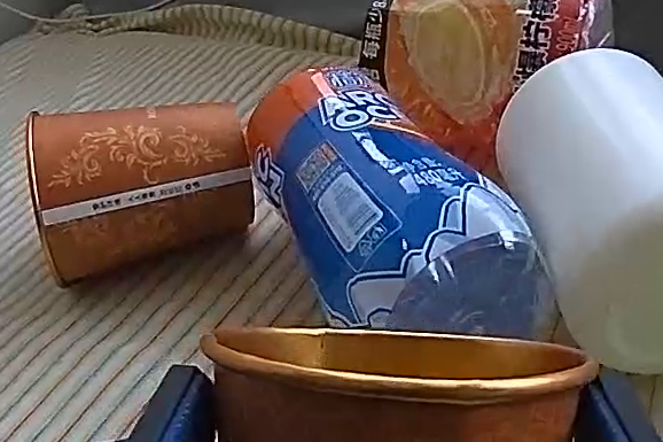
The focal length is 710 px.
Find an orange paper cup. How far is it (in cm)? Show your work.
Position in the image: (125, 185)
Endpoints: (128, 110), (153, 255)
Apparent size = sqrt((153 - 128)^2 + (255 - 110)^2) = 147 px
Physical size: about 5.7 cm
Depth = focal length * physical size / apparent size = 710 * 5.7 / 147 = 27.5 cm
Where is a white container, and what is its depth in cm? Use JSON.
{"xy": [660, 247], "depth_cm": 18.0}
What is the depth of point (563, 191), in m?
0.211
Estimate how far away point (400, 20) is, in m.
0.293
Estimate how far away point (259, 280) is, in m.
0.270
